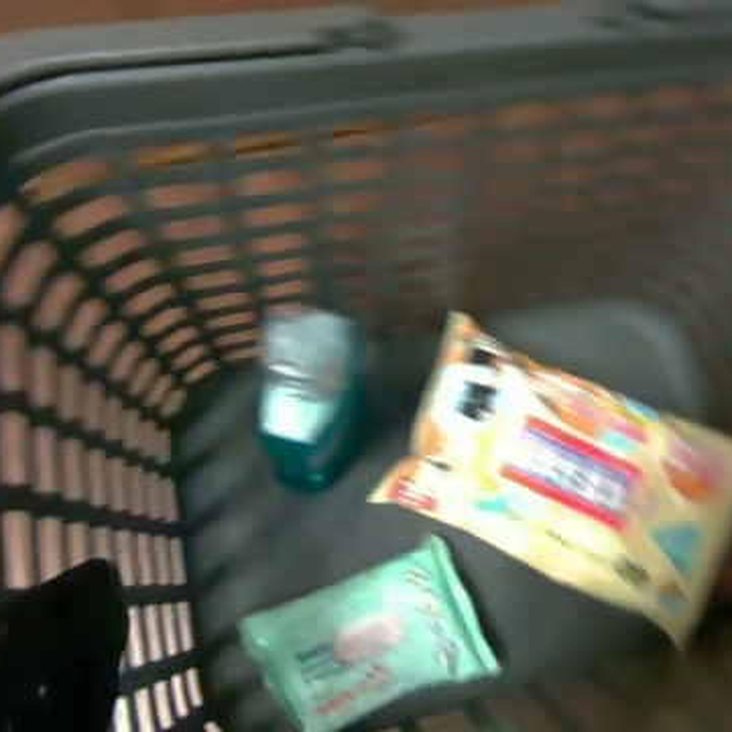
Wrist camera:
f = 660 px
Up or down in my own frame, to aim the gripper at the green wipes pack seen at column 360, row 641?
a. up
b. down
b
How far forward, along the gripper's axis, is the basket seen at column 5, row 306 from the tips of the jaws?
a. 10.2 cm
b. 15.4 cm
b
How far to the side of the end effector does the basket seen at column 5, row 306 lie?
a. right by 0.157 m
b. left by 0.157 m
b
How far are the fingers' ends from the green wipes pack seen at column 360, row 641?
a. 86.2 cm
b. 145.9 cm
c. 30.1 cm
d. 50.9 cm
c
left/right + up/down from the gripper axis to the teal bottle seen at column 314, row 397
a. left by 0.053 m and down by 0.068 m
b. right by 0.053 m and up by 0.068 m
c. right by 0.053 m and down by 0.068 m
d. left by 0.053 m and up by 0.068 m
a
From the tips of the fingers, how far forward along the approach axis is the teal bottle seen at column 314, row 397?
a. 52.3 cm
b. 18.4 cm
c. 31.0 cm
b
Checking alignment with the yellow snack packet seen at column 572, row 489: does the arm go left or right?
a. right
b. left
a
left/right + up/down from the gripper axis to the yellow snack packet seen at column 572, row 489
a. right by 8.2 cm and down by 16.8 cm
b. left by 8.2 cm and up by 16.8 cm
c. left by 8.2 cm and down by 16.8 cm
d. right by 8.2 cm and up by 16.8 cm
a
